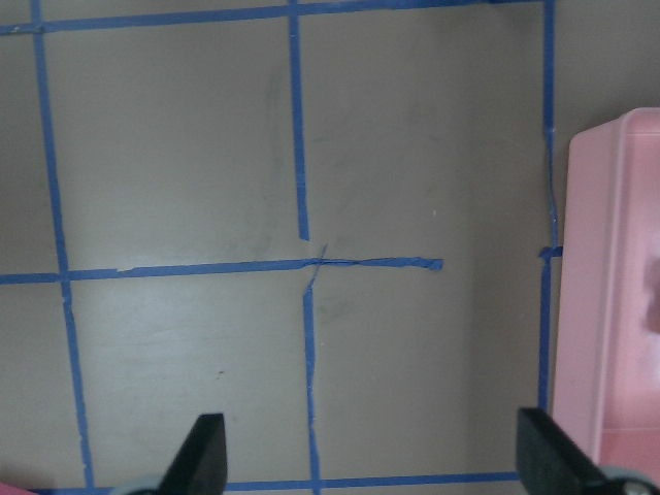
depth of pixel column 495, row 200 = 18.2 inches.
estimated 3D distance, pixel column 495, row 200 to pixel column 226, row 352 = 12.1 inches.
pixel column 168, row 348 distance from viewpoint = 19.2 inches.
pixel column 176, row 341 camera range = 19.2 inches.
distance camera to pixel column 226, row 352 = 19.2 inches.
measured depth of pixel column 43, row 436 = 19.8 inches.
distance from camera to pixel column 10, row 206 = 18.6 inches.
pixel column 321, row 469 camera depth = 19.8 inches.
